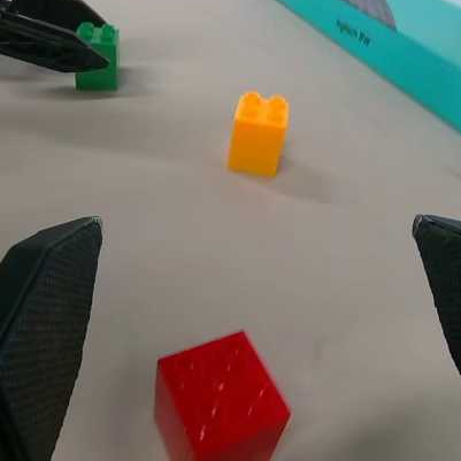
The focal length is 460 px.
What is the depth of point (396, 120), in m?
0.362
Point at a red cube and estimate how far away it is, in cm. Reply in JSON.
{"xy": [221, 410], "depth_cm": 12.7}
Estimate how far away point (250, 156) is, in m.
0.268
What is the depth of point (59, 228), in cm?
8.7
